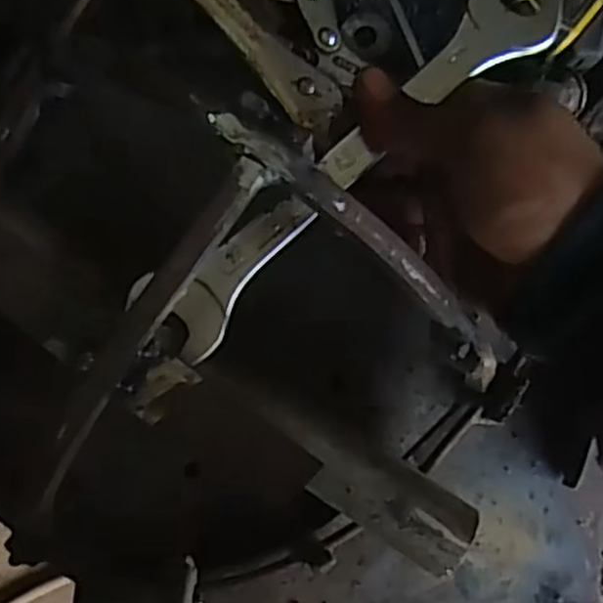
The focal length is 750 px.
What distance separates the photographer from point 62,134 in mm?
353

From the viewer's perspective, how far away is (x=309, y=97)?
35.2 cm

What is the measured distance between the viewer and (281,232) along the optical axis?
0.287 m

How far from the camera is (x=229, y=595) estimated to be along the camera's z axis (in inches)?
13.31

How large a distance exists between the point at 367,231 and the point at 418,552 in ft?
0.442

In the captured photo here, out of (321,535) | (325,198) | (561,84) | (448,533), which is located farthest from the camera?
(561,84)

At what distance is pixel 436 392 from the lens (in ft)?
1.168

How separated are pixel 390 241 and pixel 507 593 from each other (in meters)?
0.194

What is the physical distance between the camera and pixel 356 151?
28.9 cm

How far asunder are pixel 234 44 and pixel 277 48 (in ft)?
0.066

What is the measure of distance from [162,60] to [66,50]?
0.141 feet

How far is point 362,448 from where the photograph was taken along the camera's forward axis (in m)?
0.300

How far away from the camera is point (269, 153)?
24.1 cm

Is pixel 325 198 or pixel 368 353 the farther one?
pixel 368 353

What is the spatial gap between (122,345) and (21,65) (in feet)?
0.527

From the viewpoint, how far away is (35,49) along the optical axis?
33.8cm

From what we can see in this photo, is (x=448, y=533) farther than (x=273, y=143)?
Yes

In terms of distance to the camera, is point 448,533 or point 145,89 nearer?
point 448,533

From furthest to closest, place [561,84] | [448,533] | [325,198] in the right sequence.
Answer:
[561,84]
[448,533]
[325,198]

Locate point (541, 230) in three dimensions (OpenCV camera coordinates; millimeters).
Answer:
(78, -23, 241)

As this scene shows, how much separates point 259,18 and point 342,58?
4.4 cm

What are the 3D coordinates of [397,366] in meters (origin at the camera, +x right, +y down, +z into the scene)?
(0.046, 0.031, 0.355)

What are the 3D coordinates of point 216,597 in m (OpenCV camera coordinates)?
(-0.038, 0.134, 0.338)
